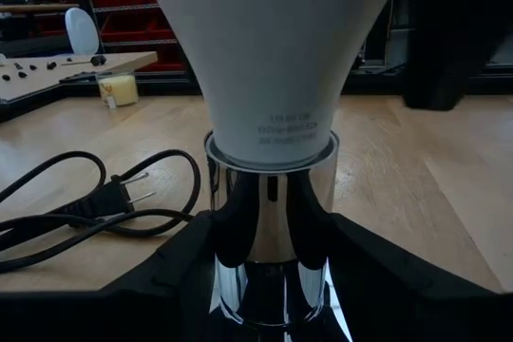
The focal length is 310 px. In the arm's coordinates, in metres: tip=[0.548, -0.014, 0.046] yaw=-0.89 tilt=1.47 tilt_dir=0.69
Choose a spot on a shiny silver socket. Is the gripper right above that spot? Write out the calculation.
Shiny silver socket: at (270, 223)
Where the gripper would land: (272, 317)
Offset right in the image: about -0.002 m
Offset up in the image: about -0.018 m (measured parallel to the ground, though from here the point appears above the landing spot)
Image right, in the arm's axes = (cos(yaw), sin(yaw)) = (cos(-0.89), sin(-0.89)) = (0.629, -0.777)
Image up, in the arm's axes = (-sin(yaw), cos(yaw)) = (0.777, 0.629)
Move = offset right * image right + offset up * image up = -0.002 * (0.629, -0.777) + (-0.018) * (0.777, 0.629) = (-0.015, -0.010) m
Goal = tip + move = (0.548, -0.014) + (-0.015, -0.010) = (0.533, -0.024) m
Length of the move = sqrt((-0.015)^2 + (-0.010)^2) = 0.018 m
Lined up (within 0.02 m)? 0.018 < 0.02, so yes
